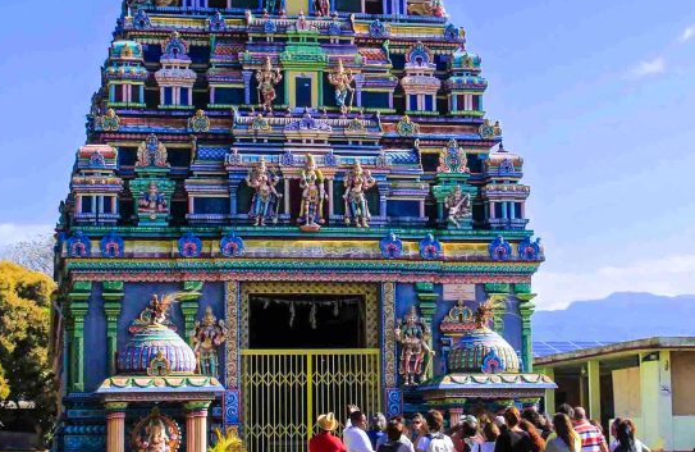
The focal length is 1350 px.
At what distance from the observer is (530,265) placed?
25464 mm

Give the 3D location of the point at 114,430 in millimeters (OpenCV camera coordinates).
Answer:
(-3719, 3268, 21528)

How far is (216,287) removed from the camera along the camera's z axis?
959 inches

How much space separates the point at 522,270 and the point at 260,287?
4.97m

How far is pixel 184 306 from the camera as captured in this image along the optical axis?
24.1 meters

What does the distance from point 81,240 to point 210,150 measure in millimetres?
3151

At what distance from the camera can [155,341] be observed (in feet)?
72.7

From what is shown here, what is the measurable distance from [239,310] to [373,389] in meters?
2.82

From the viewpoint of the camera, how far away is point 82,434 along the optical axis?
76.8 feet

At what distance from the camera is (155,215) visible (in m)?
24.8

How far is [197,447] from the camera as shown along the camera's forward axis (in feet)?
71.4

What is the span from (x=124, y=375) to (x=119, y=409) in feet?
1.87

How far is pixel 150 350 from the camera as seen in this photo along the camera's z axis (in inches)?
866

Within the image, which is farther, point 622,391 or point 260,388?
point 622,391

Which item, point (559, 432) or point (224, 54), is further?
point (224, 54)

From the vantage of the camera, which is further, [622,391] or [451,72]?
[622,391]

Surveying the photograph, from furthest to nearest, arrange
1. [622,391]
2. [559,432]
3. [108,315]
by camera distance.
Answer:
[622,391]
[108,315]
[559,432]

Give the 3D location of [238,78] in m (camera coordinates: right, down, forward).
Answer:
(-2.16, -2.92, 26.64)

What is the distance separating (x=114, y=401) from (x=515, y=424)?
27.8 ft

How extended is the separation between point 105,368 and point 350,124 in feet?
21.4

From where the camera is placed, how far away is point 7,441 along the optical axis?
46.2 m

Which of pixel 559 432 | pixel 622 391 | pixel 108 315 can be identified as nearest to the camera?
pixel 559 432

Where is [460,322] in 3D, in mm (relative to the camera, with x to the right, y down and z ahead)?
(2088, 1778, 25035)
